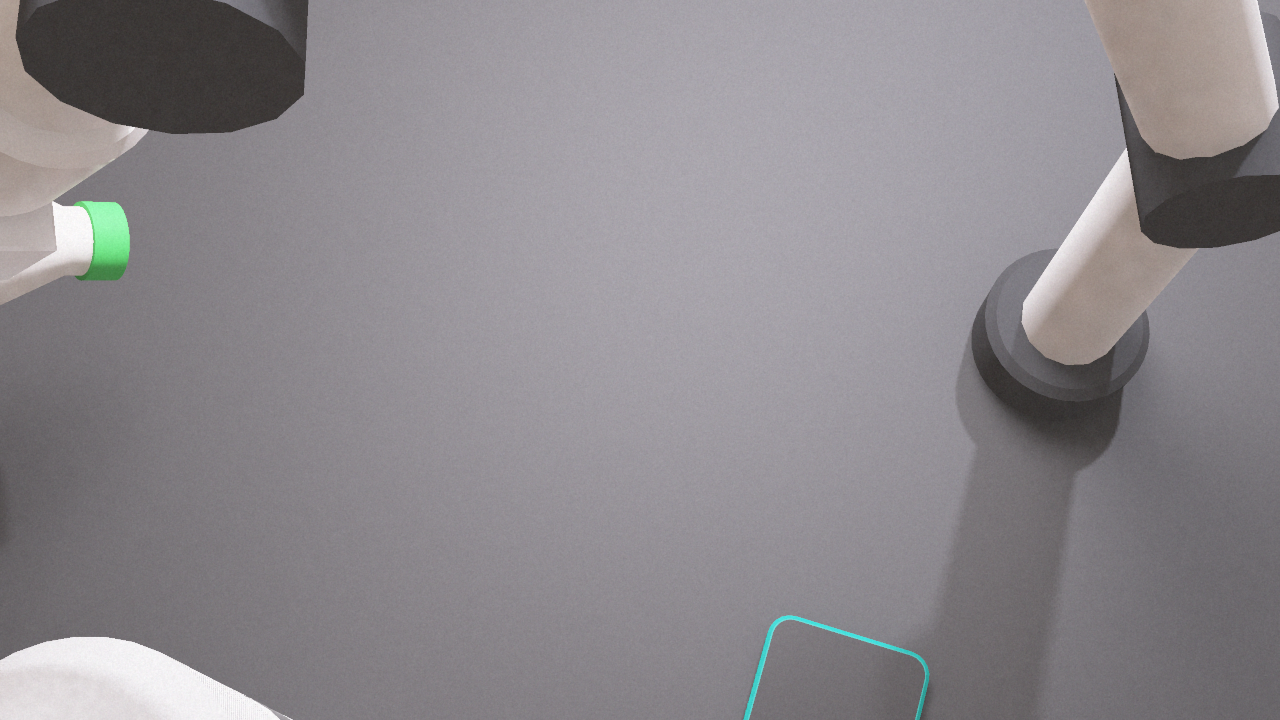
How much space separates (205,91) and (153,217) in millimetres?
409

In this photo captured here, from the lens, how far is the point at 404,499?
0.631m

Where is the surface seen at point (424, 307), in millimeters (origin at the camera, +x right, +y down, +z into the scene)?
(-97, -24, 662)

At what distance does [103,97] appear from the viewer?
0.292 metres

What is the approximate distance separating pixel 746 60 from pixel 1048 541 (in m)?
0.266

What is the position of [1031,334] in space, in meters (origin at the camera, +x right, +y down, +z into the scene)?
(0.164, -0.011, 0.616)

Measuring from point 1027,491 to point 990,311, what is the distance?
8.0cm

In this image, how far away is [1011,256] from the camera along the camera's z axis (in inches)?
26.46

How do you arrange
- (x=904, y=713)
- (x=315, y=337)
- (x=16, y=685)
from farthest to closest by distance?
(x=315, y=337), (x=904, y=713), (x=16, y=685)

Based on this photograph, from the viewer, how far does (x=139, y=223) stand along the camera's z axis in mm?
675

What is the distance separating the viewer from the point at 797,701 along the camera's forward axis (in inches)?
23.43

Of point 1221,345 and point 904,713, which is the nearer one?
point 904,713

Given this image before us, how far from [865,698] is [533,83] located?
32.3cm

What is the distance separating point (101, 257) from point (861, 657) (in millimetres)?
337

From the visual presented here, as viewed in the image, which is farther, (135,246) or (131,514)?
(135,246)

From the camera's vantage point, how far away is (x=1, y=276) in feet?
1.378

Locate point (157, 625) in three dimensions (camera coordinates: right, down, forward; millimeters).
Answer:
(-201, 111, 612)

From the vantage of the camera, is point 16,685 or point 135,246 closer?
point 16,685

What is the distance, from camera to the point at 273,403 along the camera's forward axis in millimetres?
646

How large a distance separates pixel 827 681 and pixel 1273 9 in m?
0.400

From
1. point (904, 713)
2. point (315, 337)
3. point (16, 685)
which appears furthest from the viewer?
point (315, 337)

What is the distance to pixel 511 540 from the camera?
626mm

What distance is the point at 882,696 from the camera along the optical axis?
1.956 feet
